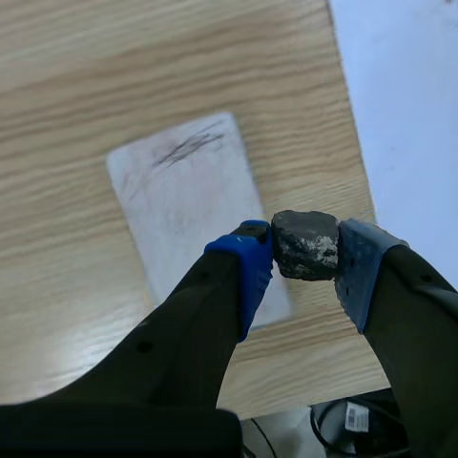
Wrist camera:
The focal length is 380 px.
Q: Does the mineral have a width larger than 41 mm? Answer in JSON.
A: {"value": false}
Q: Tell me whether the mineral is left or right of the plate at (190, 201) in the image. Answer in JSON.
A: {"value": "right"}
